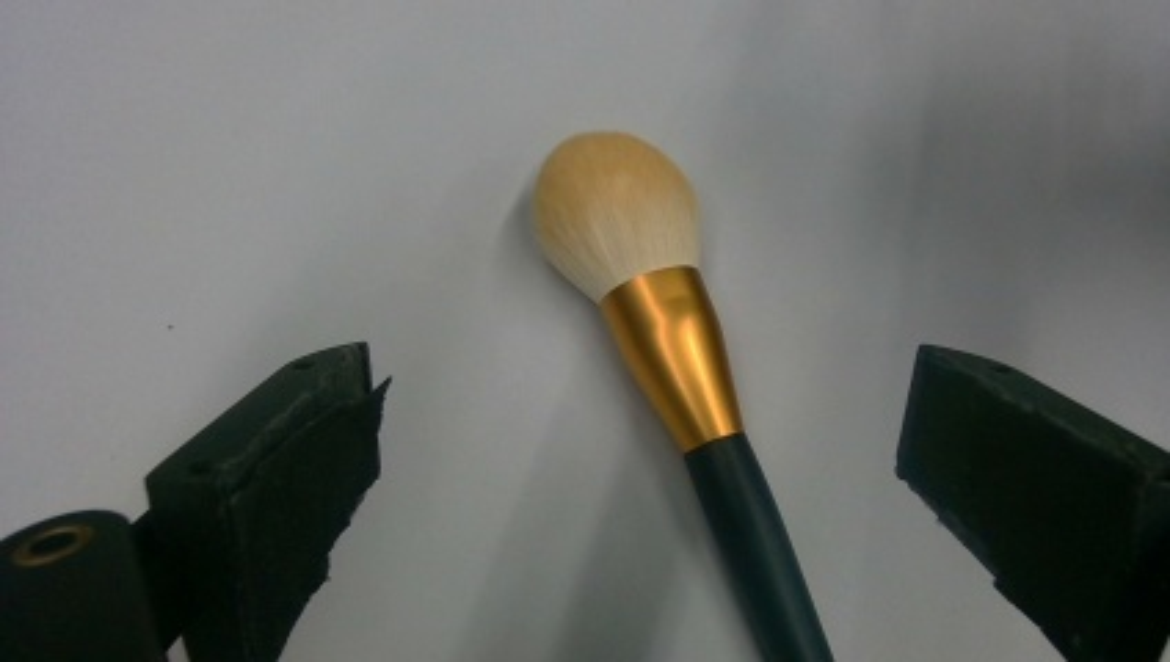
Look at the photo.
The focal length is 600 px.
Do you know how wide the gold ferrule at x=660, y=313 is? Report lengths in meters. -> roughly 0.023 m
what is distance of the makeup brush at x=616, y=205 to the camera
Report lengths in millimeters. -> roughly 152 mm
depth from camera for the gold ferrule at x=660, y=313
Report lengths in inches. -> roughly 5.9 in
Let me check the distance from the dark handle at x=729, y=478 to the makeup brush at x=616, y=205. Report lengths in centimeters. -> roughly 7.2 cm
